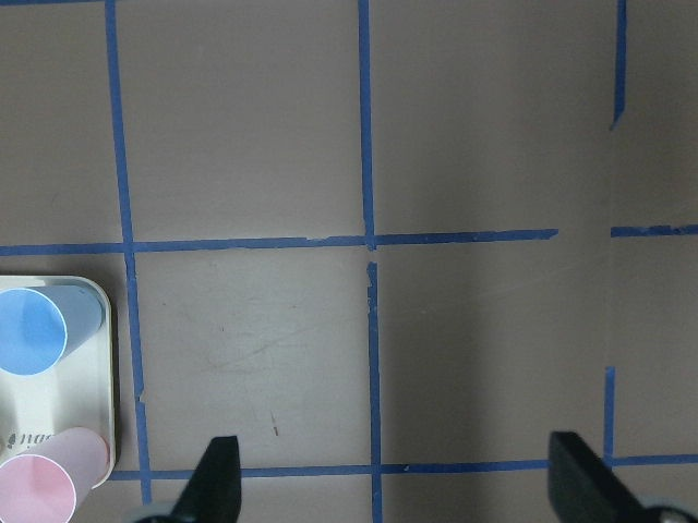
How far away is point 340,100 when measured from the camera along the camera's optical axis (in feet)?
1.596

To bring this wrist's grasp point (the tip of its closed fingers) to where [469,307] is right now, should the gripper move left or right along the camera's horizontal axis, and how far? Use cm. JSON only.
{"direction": "right", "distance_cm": 10.6}

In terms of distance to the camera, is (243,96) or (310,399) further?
(310,399)

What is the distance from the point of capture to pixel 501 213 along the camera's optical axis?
0.498m

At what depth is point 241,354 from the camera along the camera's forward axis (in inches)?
20.26

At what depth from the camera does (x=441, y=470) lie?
1.729ft

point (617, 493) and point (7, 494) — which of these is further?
point (7, 494)

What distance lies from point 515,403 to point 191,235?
14.55 inches

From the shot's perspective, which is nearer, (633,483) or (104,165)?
(104,165)

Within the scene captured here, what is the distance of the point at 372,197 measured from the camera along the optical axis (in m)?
0.497

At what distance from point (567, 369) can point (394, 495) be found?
222 mm

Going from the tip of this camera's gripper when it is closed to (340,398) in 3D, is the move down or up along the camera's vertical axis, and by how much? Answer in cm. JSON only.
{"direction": "down", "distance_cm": 8.1}

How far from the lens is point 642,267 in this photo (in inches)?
19.84

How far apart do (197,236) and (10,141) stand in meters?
0.204

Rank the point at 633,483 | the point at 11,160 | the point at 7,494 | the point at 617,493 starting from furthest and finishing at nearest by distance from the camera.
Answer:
the point at 633,483
the point at 11,160
the point at 7,494
the point at 617,493

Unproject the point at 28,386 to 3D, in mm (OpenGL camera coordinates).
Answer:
(-331, -126, -516)

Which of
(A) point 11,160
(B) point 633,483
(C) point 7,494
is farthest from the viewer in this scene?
(B) point 633,483

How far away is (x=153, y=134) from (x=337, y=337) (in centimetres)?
26.9

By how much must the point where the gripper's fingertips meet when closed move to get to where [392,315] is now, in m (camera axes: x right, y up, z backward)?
(0.028, 0.005, -0.349)

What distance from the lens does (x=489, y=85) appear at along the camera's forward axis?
0.485 metres

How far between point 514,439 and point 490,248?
0.201m

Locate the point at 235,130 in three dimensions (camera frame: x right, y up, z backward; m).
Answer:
(-0.113, 0.129, -0.490)

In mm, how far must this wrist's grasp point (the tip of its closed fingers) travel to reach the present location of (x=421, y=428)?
384

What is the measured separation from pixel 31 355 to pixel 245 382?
195 mm

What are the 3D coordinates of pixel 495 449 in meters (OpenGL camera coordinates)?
(0.149, -0.193, -0.525)

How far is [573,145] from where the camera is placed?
0.491 meters

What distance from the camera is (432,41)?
1.575ft
